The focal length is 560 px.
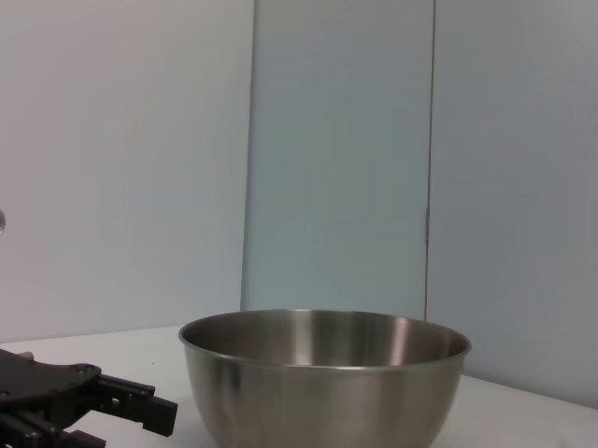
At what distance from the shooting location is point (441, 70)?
72.5cm

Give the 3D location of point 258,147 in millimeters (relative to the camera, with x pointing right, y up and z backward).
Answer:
(-85, 142, -1020)

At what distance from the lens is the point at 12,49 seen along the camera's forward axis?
764 millimetres

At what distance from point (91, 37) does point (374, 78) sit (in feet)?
1.374

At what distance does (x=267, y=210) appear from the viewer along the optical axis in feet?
3.268

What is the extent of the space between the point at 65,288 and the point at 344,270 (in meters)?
0.406

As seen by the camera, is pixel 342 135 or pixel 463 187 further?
pixel 342 135

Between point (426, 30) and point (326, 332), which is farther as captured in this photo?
point (426, 30)

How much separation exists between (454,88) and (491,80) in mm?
50

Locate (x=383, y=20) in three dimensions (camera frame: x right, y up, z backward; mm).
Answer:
(110, 290, -804)

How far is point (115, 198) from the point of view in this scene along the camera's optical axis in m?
0.870

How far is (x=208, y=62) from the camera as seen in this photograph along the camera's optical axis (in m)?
0.978

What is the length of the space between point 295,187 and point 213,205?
0.158m

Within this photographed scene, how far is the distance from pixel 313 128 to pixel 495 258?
37.7 cm

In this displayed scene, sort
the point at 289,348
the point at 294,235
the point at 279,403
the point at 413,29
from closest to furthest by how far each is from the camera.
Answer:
the point at 279,403 < the point at 289,348 < the point at 413,29 < the point at 294,235

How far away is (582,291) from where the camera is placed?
587 mm

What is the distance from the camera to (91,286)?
851 millimetres

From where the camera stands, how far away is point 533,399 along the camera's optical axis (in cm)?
59.9

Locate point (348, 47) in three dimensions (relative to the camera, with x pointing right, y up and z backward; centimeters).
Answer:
(6.4, 26.9, -85.6)

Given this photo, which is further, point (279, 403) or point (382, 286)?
point (382, 286)

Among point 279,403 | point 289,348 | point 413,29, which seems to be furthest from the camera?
point 413,29

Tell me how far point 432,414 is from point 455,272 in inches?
14.10

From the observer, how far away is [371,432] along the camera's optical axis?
0.343 m
